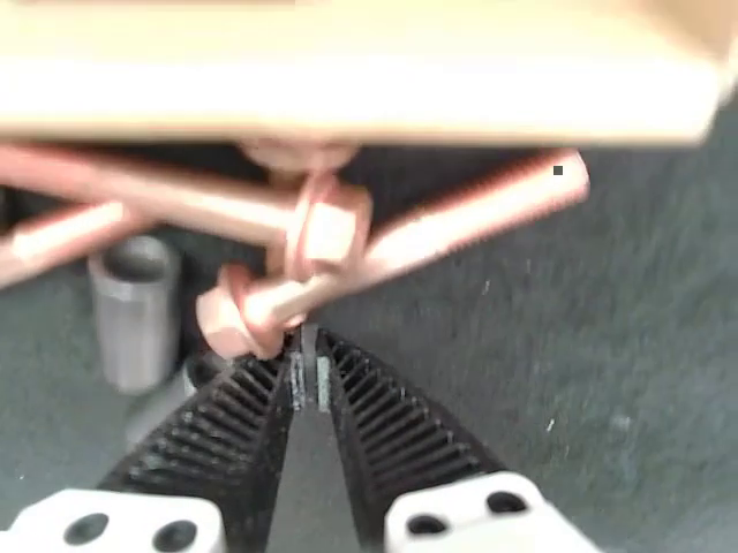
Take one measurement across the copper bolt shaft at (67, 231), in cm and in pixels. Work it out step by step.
Actual size ≈ 1.1 cm
Edges: (58, 210), (78, 257)
Size in pixels = √((78 - 58)² + (257 - 210)²) = 51 px
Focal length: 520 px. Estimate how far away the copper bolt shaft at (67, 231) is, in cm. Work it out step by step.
Distance = focal length · actual size / size in pixels = 520 · 1.1 / 51 = 11.2 cm
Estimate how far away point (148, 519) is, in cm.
7.2
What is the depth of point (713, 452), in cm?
12.0
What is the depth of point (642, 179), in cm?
8.7
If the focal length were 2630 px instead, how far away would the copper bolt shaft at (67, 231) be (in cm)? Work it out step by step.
Distance = focal length · actual size / size in pixels = 2630 · 1.1 / 51 = 56.7 cm
